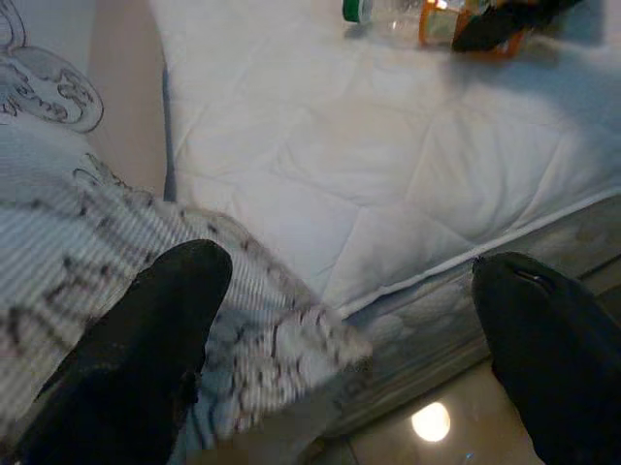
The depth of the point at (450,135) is 0.36 metres.
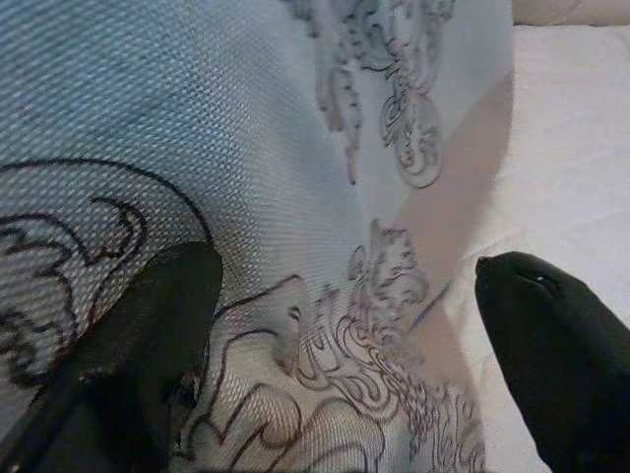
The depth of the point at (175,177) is 0.09 metres.
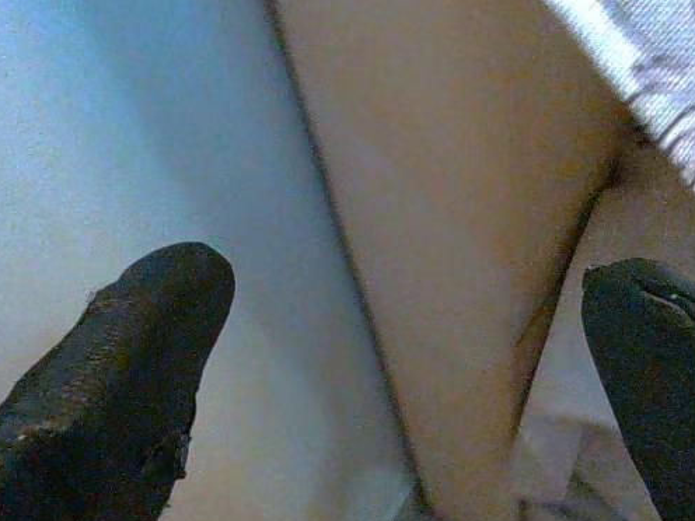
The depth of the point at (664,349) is 0.08 metres.
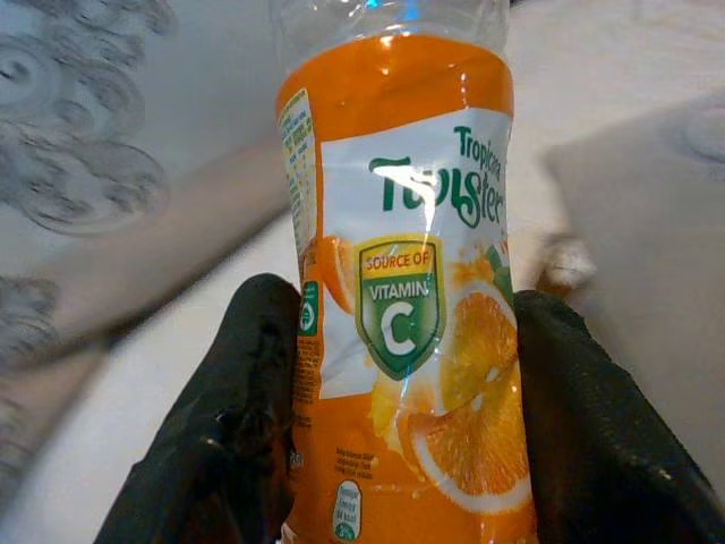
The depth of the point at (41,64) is 0.32 metres.
